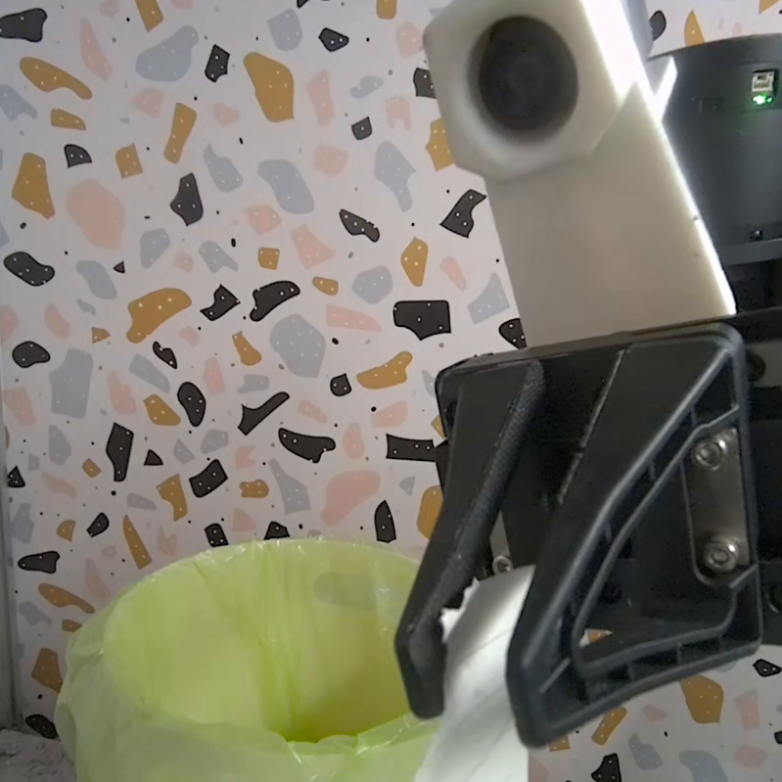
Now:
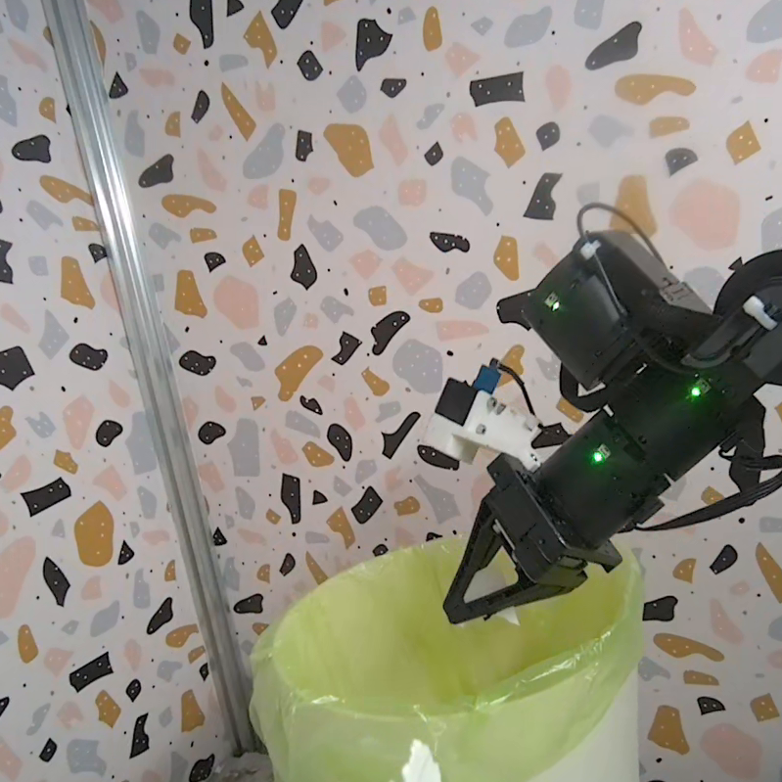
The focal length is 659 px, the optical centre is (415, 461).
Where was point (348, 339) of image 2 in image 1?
[225, 294]
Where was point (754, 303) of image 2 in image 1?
moved
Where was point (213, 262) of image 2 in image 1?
[75, 158]
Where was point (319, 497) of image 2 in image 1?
[153, 458]
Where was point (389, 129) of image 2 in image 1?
[319, 84]
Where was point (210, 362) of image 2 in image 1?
[47, 273]
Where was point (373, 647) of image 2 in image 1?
[203, 643]
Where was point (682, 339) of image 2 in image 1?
moved
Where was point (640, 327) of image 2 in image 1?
moved
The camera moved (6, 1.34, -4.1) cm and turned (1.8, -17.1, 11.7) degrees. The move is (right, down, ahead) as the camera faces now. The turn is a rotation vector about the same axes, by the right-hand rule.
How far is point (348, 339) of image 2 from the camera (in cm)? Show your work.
Same point in image 1: (225, 294)
Lens distortion: small, but non-square pixels can throw off triangulation
Estimated depth ~ 73.3 cm
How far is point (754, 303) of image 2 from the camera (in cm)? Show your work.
Same point in image 1: it moved, so can't triangulate
Estimated depth ~ 29.5 cm
